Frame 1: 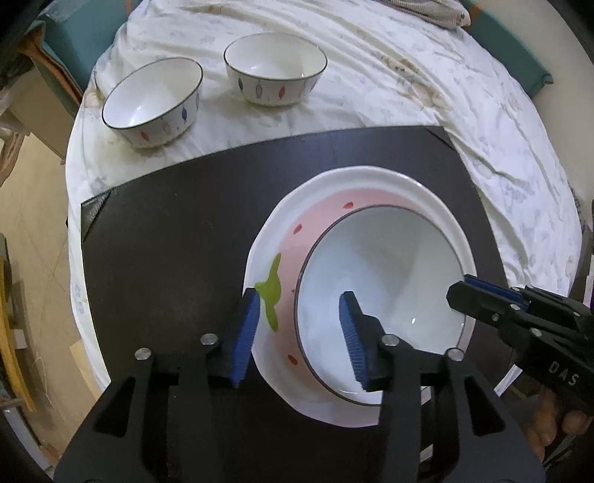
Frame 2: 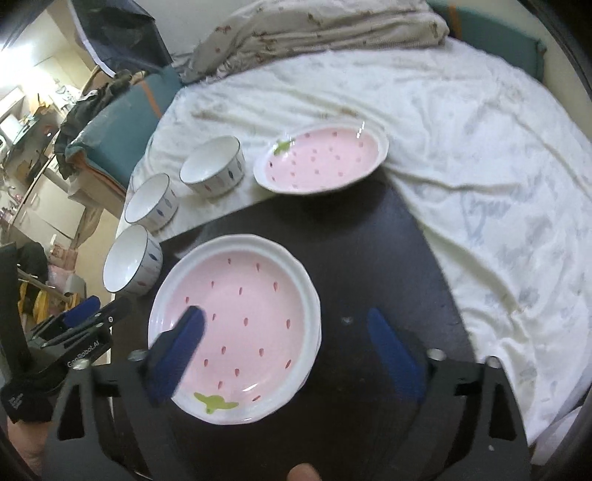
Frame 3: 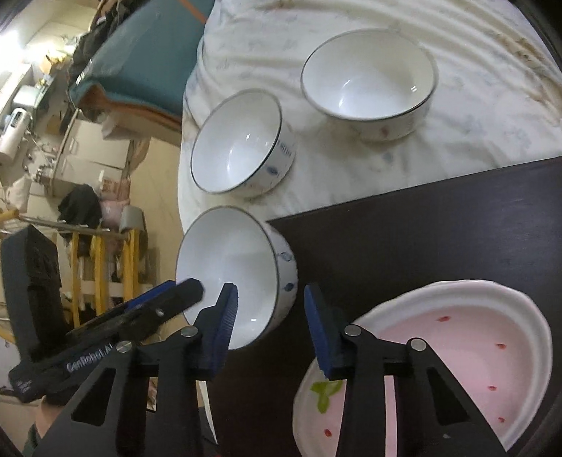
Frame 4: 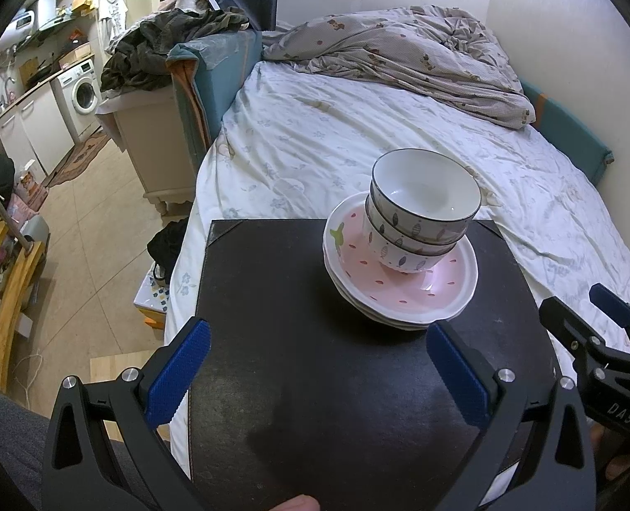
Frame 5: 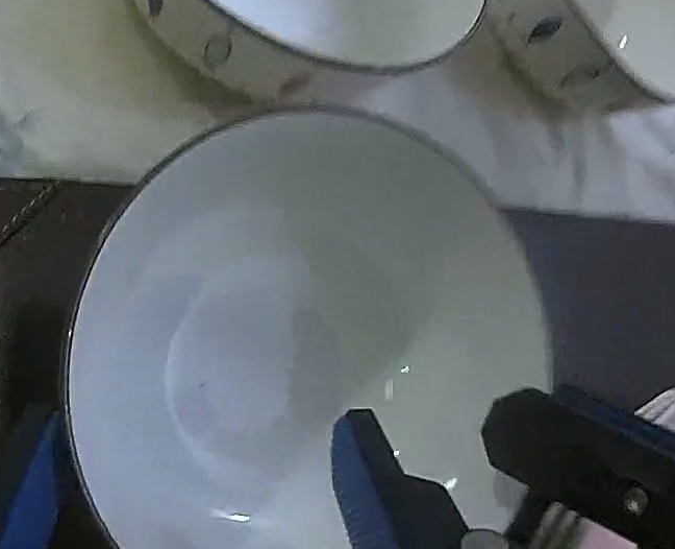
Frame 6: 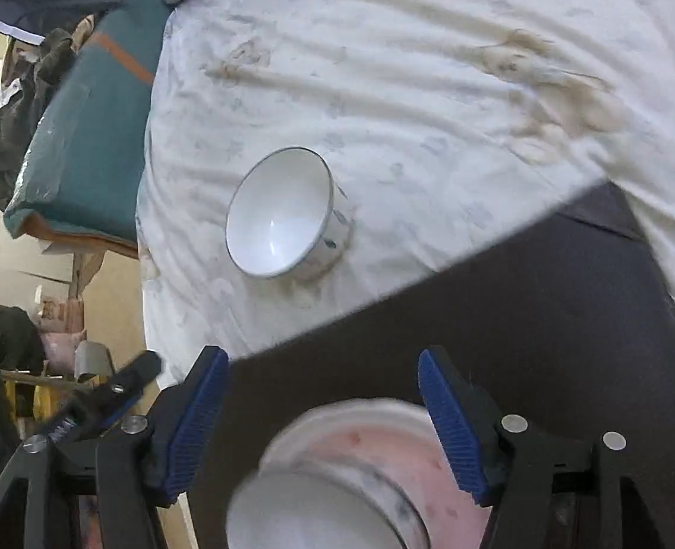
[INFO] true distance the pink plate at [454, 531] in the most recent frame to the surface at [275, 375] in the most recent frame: 19.8 centimeters
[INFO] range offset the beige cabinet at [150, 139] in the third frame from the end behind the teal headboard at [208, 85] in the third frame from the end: 25.2 centimeters
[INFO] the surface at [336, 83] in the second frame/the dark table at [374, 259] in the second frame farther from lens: The surface at [336, 83] in the second frame
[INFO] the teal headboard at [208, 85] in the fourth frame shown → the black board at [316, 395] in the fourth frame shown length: 52.2 centimeters
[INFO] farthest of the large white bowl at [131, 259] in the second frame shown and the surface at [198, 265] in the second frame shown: The large white bowl at [131, 259] in the second frame shown
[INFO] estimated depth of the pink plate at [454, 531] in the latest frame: 18.3 centimeters
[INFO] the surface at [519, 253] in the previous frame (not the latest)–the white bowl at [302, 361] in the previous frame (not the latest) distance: 6.2 centimeters
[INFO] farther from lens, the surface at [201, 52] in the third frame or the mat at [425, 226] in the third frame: The surface at [201, 52] in the third frame
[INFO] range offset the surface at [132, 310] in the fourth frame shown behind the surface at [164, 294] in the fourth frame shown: 13.2 centimeters
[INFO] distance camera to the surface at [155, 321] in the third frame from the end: 62.5 centimeters
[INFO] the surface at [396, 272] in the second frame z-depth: 21.0 centimeters
